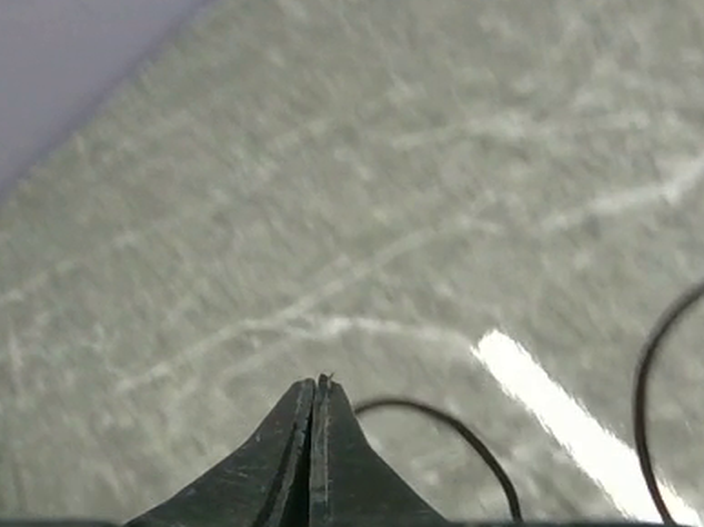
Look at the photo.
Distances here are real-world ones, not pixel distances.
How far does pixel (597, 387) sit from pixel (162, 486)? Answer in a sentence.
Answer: The direct distance between pixel (162, 486) and pixel (597, 387) works out to 10 inches.
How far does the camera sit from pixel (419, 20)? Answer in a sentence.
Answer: Looking through the camera, pixel (419, 20) is about 21 inches away.
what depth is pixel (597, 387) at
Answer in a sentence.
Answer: Looking through the camera, pixel (597, 387) is about 13 inches away.
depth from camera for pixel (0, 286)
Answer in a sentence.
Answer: Pixel (0, 286) has a depth from the camera of 24 inches.
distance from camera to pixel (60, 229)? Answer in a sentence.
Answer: Seen from the camera, pixel (60, 229) lies at a depth of 24 inches.
